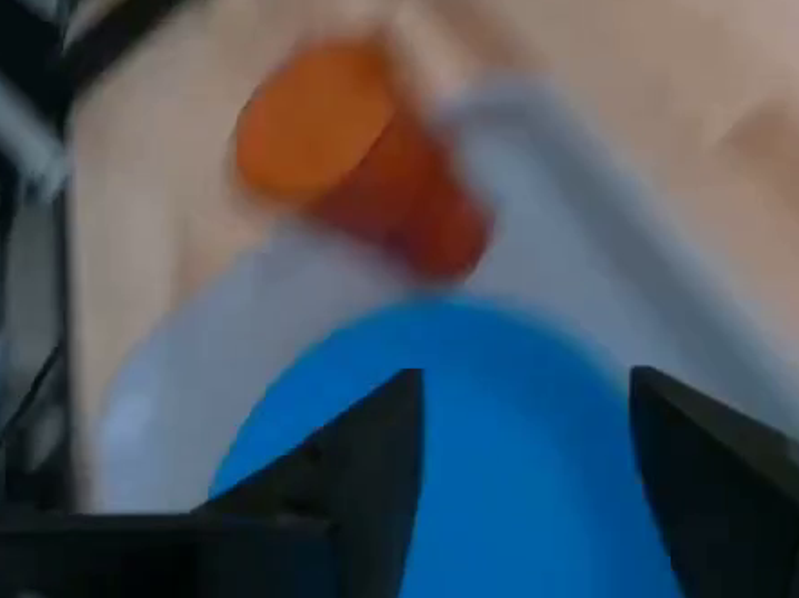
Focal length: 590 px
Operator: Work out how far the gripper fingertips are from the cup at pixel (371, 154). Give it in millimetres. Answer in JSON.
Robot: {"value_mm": 139}
